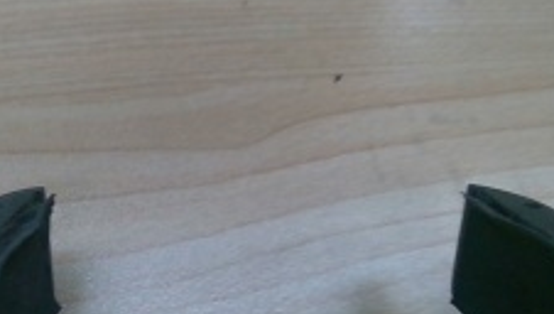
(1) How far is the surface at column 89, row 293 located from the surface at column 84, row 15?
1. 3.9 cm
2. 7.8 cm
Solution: 2
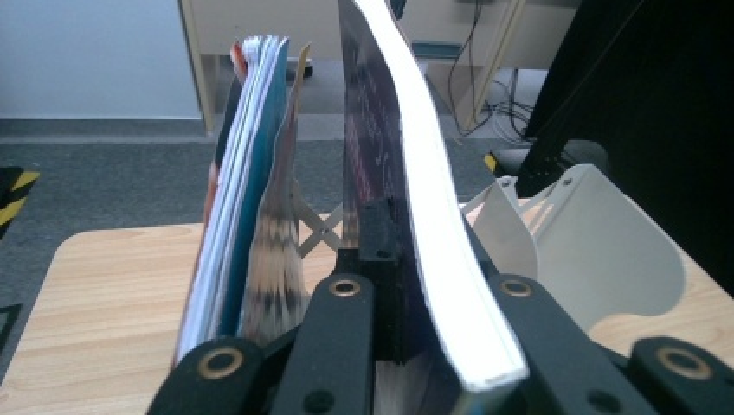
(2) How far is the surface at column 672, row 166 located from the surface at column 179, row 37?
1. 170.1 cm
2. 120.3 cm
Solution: 1
